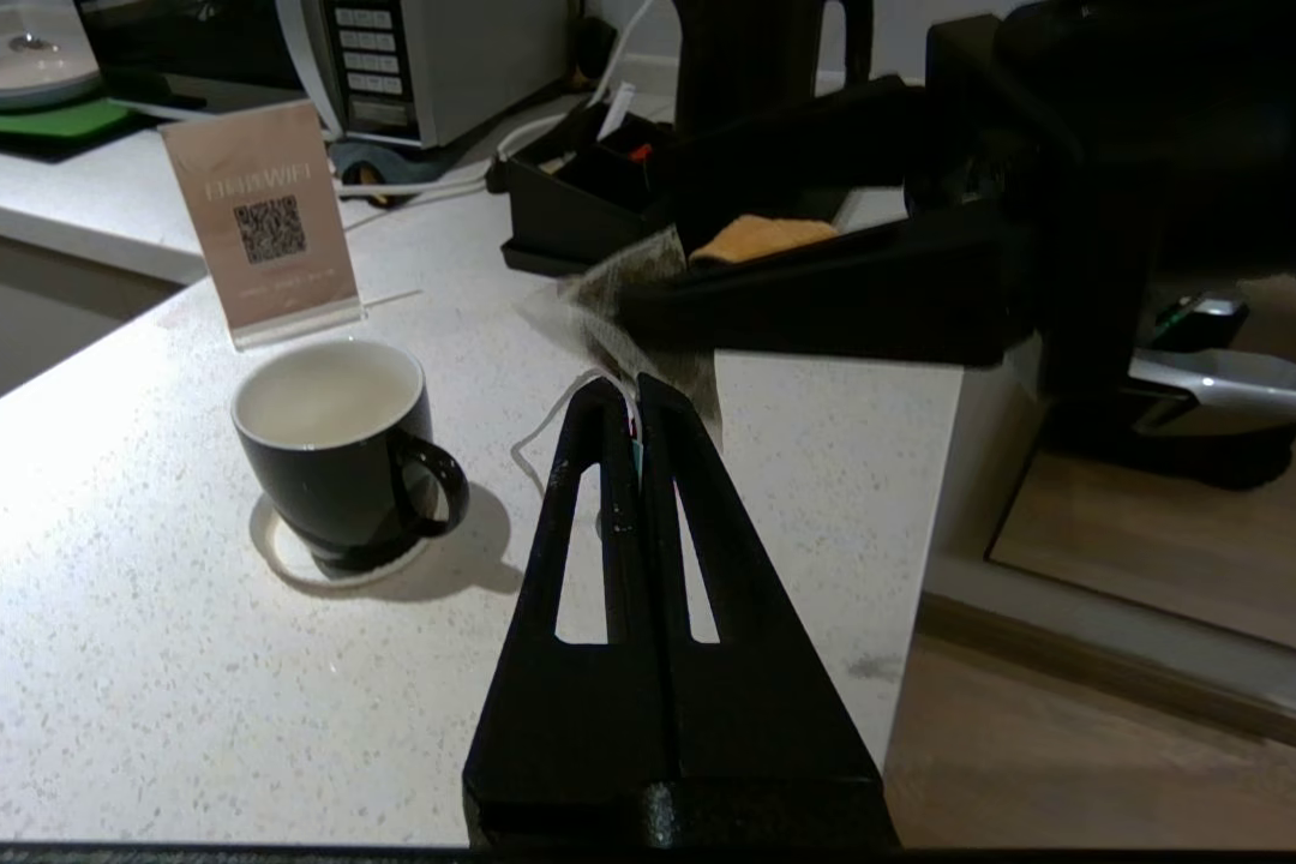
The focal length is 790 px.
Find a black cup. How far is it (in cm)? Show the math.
Location: (328, 412)
Edge pixels: (308, 346), (393, 559)
Size in pixels = √((393 − 308)² + (559 − 346)²) = 229 px
Real size ≈ 11.7 cm
Distance from the camera = focal length × real size ÷ size in pixels = 790 × 11.7 ÷ 229 = 40.4 cm
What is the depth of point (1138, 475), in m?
1.549
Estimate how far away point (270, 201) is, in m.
0.545
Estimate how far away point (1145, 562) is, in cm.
137.6
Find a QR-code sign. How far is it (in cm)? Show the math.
Location: (269, 220)
Edge pixels: (241, 236), (301, 222)
Size in pixels = √((301 − 241)² + (236 − 222)²) = 62 px
Real size ≈ 4.2 cm
Distance from the camera = focal length × real size ÷ size in pixels = 790 × 4.2 ÷ 62 = 53.5 cm
